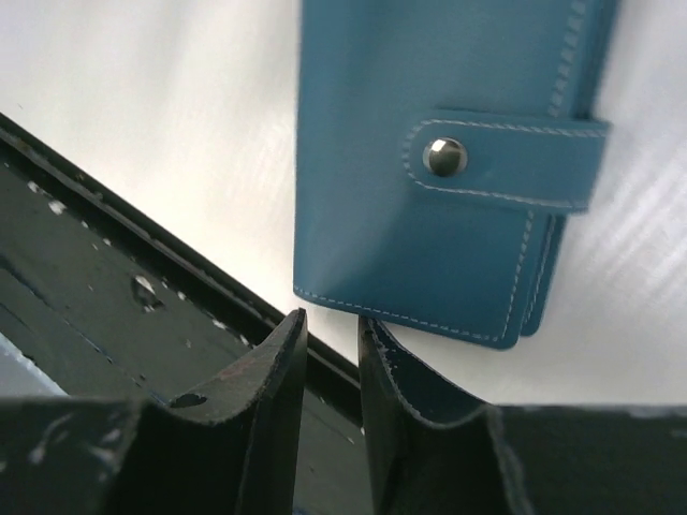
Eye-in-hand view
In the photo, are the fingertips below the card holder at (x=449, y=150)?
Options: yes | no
yes
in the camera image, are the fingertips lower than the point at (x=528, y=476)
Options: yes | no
no
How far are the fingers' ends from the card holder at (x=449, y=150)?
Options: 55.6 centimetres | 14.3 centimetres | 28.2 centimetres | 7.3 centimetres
7.3 centimetres
